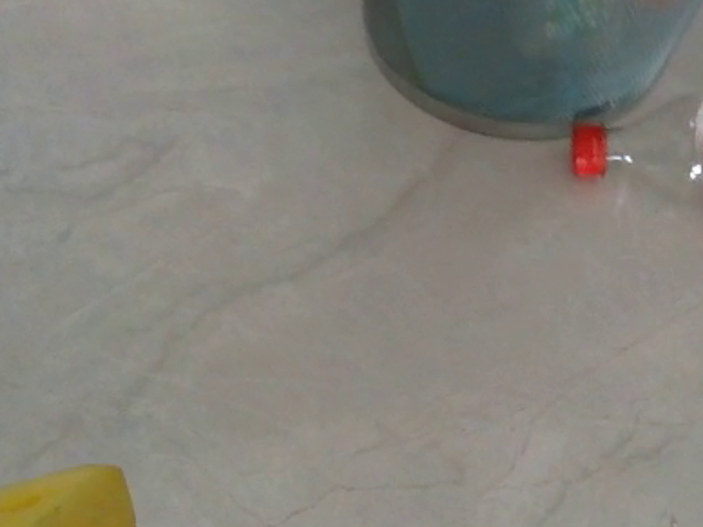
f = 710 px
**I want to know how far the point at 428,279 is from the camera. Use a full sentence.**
The point at 428,279 lies at roughly 15.6 in from the camera.

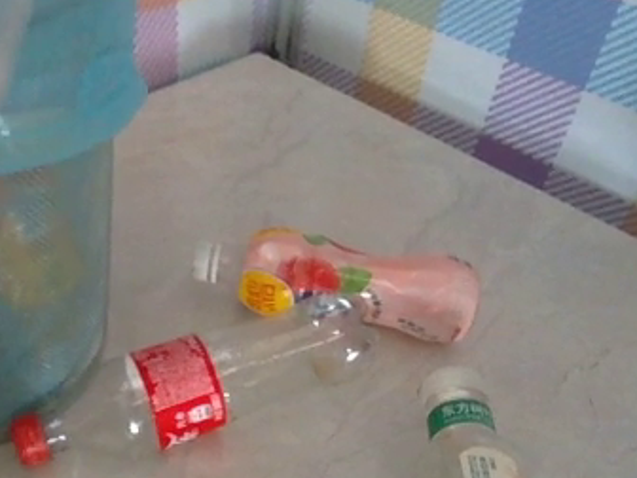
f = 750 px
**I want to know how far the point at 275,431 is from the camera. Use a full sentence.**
The point at 275,431 lies at roughly 19.2 in from the camera.

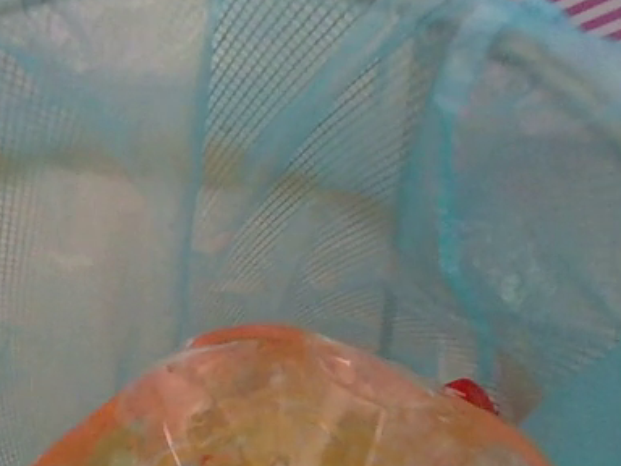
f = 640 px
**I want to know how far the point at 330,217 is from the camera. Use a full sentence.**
The point at 330,217 lies at roughly 9.9 in from the camera.

